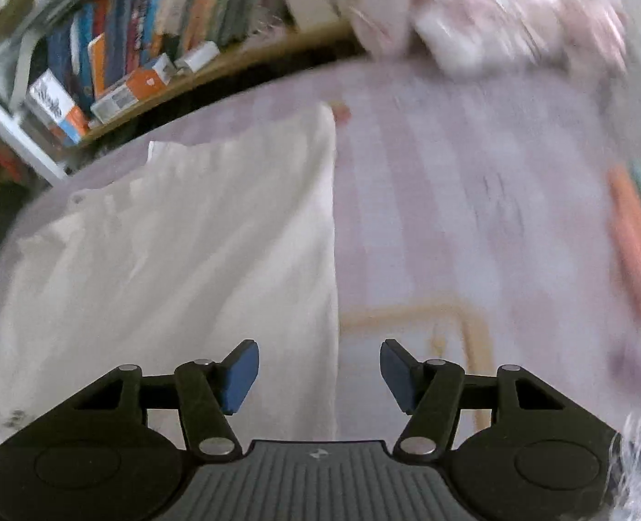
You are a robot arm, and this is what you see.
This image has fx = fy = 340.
What depth does the camera see point [530, 151] at? In mm, please. Format: JSON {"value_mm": 227}
What's the distance to point [251, 137] from the camera position? In mm, please. Format: JSON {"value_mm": 331}
What depth would a depth sensor at the camera report for point [472, 14]? In mm, please. Format: JSON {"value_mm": 228}
Distance from point [256, 327] to point [472, 14]? In mm, please. Format: JSON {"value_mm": 318}
Estimate the true distance between point [395, 246] and point [204, 329]. In mm, please. Format: JSON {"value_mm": 142}
What is the depth value of point [256, 327]? In mm, please. Format: JSON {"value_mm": 221}
